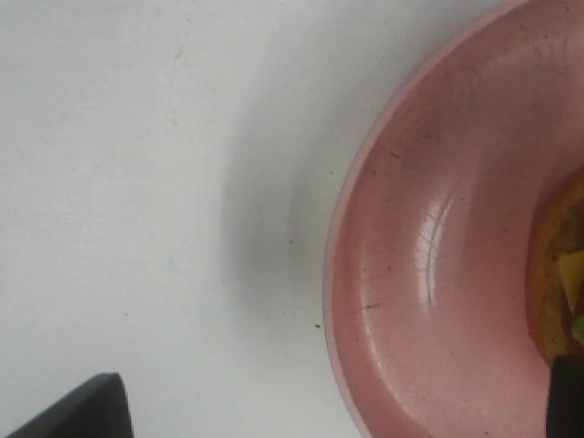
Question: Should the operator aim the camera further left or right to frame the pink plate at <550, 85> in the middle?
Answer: right

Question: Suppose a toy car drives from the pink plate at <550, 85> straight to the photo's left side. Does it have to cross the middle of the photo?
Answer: yes

